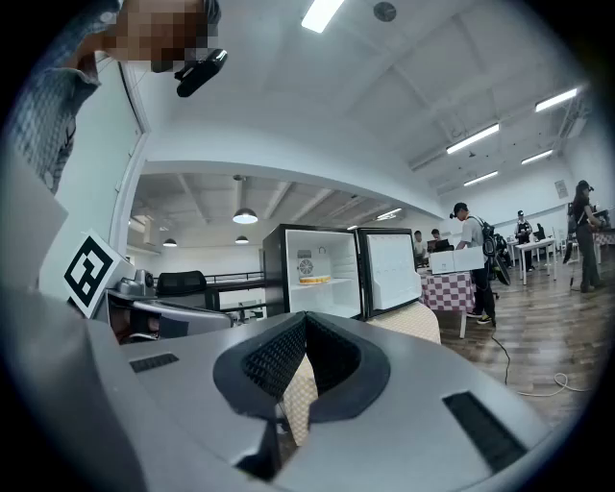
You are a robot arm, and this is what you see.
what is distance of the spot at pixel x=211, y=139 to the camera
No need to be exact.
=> approx. 1.2 m
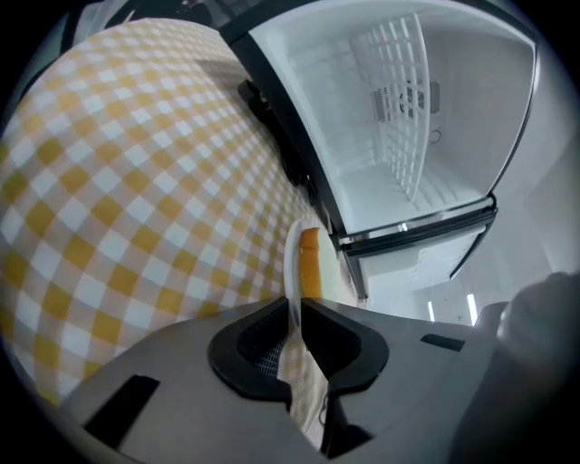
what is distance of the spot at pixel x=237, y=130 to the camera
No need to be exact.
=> approx. 0.1 m
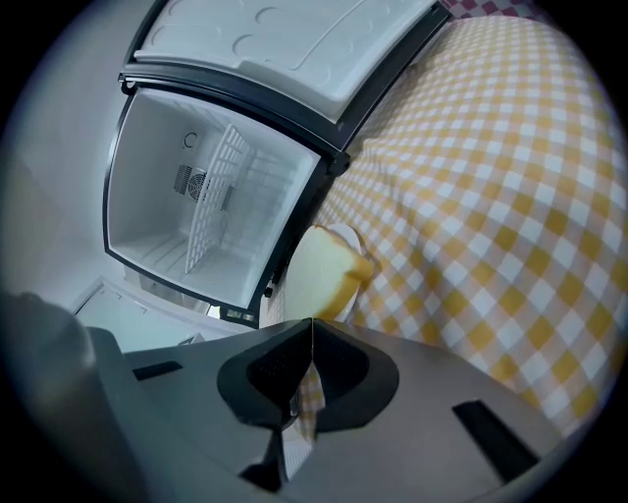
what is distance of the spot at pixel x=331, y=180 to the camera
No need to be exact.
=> approx. 0.3 m
